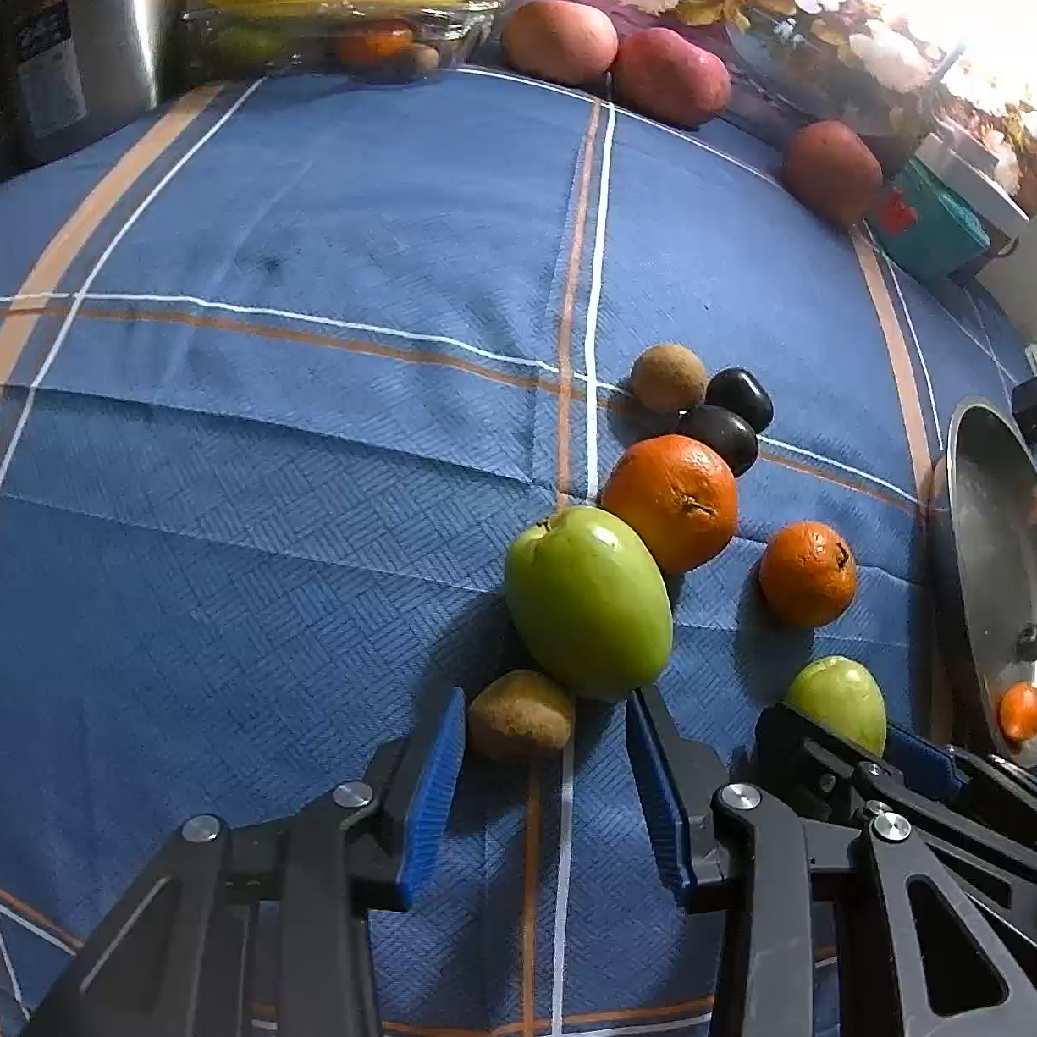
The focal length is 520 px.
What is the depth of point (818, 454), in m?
0.20
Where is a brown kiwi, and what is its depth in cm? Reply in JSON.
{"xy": [521, 716], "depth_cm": 11.4}
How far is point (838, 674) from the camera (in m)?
0.14
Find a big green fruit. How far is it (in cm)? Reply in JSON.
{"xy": [587, 602], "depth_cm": 11.2}
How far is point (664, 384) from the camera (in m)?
0.16
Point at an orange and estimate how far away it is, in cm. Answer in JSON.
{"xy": [670, 503], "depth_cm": 13.3}
